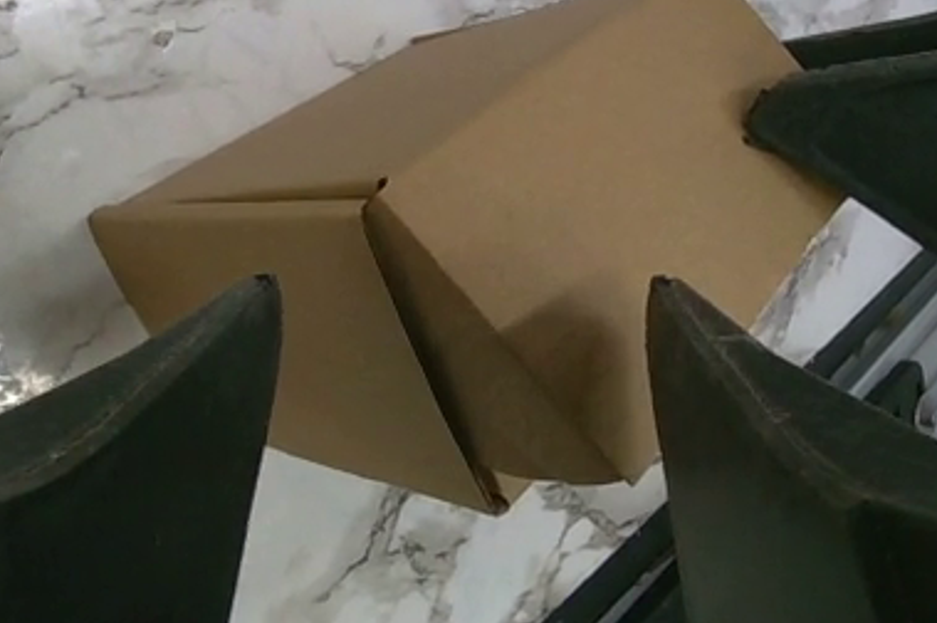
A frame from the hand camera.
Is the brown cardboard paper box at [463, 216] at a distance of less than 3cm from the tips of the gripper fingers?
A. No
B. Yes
B

